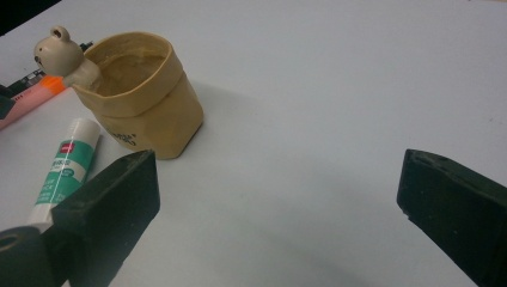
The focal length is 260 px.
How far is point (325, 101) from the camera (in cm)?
22.7
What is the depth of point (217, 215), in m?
0.182
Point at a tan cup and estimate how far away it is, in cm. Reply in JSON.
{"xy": [142, 104], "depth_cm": 16.6}
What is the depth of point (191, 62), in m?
0.292
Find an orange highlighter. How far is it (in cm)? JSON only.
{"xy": [49, 86], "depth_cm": 29.2}
